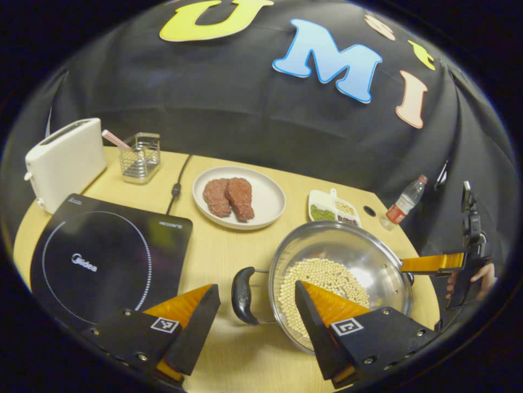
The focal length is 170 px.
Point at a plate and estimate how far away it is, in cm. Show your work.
Location: (268, 198)
Edges: (193, 198), (285, 198)
Apparent size = 285 - 193 = 92 px
Real size: about 21.3 cm
Distance from the camera = focal length * real size / apparent size = 170 * 21.3 / 92 = 39.4 cm
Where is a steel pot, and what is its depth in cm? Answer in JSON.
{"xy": [363, 256], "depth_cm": 30.1}
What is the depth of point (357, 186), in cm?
71.6
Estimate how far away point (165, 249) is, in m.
0.200
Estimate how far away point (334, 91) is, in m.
0.431
